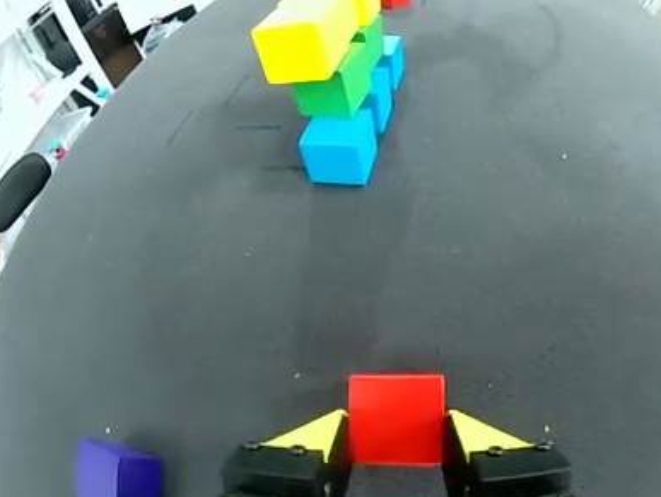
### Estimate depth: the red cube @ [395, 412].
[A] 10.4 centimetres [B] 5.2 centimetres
A

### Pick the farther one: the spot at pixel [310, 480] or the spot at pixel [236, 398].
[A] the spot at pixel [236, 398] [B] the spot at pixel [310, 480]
A

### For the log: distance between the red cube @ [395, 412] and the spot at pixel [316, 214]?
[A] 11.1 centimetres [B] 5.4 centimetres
A

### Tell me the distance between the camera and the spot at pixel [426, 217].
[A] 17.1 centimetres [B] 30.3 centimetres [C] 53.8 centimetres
A

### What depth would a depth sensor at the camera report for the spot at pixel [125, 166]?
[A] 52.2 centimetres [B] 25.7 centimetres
B

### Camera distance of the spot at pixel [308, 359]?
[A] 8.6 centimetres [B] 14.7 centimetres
B

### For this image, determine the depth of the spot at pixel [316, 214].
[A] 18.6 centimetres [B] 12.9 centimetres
A

